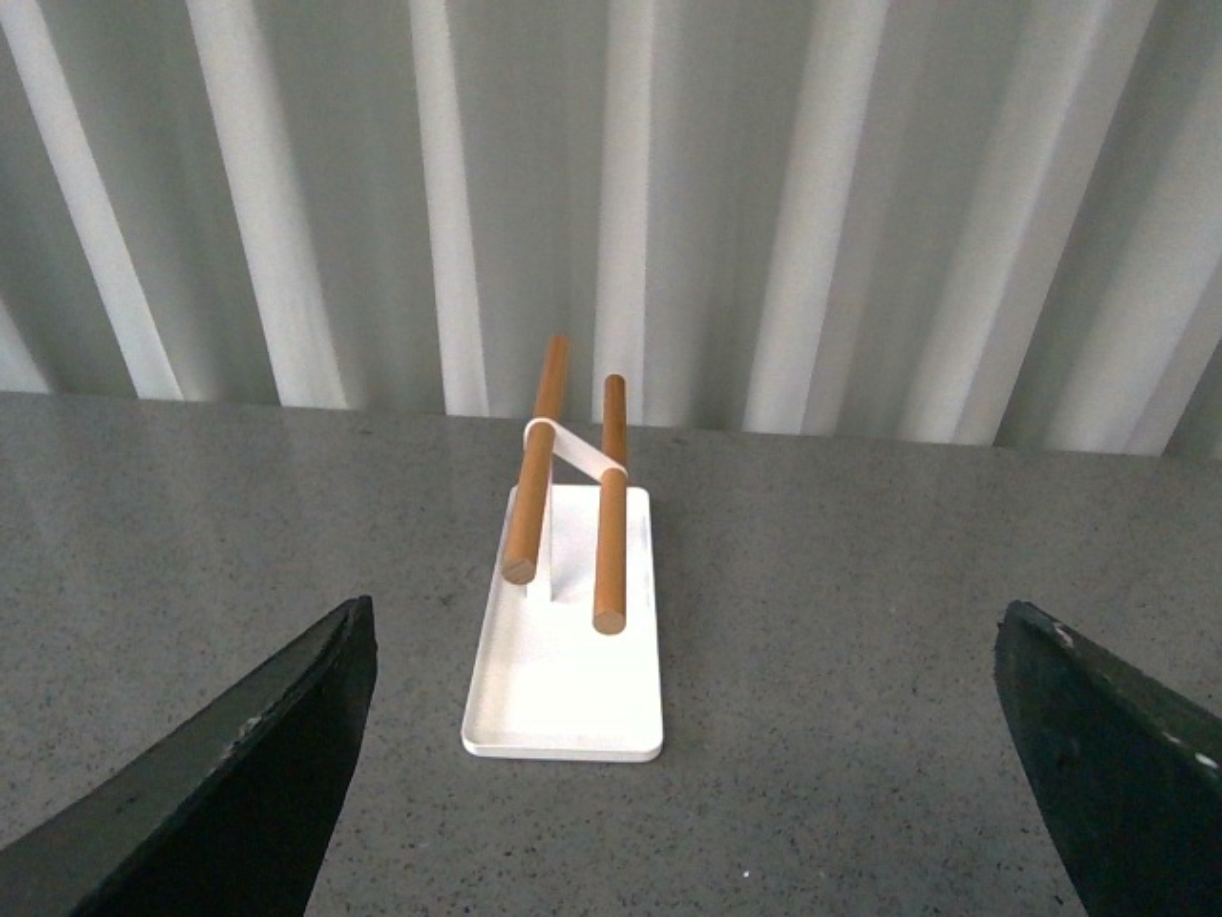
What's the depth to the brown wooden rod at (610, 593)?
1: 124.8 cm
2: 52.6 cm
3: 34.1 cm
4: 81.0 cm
3
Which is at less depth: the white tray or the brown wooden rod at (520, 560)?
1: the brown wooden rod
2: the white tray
1
